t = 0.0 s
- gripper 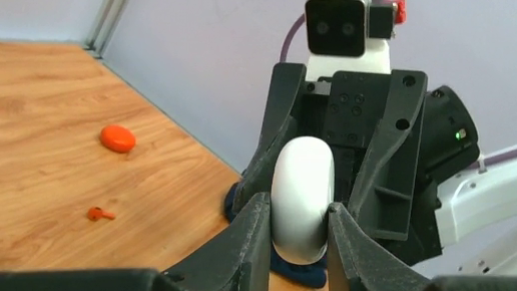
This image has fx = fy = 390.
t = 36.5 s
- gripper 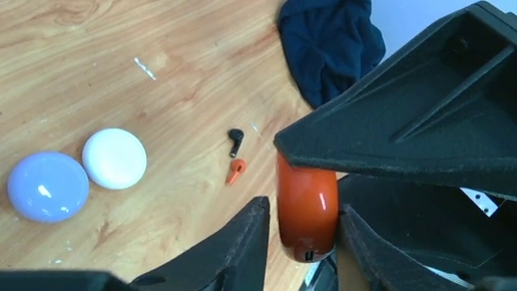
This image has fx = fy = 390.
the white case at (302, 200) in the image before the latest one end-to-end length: 1.8 in
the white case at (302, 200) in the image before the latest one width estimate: 0.8 in
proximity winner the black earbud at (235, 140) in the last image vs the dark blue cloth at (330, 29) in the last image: the black earbud
